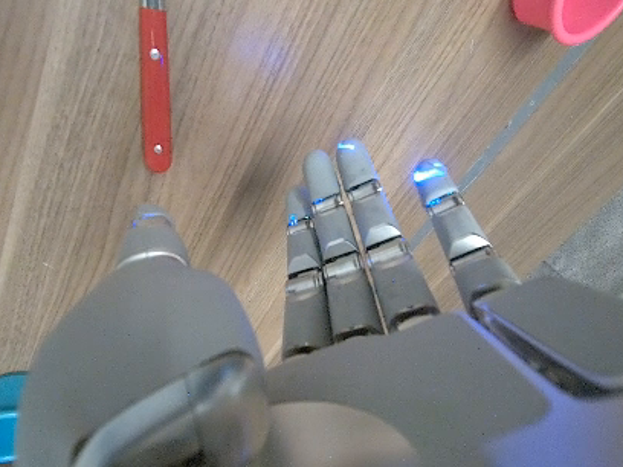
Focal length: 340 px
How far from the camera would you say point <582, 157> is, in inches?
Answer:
17.0
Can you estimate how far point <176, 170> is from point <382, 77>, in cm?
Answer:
16.5
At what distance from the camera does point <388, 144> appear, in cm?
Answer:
30.6
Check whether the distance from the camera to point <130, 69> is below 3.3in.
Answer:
No.
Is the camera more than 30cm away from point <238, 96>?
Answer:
No.
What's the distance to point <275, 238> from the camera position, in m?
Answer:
0.311
